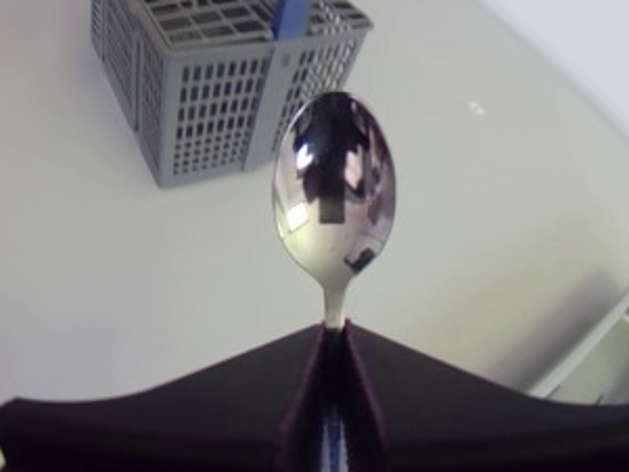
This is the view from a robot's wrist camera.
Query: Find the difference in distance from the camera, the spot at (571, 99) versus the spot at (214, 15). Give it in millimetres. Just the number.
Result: 352
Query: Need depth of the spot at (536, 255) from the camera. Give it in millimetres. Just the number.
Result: 387
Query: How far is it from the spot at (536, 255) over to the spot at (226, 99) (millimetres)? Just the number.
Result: 290
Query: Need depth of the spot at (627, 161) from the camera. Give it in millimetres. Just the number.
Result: 552
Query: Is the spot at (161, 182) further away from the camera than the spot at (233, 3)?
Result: yep
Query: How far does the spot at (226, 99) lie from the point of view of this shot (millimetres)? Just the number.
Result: 278
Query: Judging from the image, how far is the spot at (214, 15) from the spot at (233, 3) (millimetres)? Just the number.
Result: 18
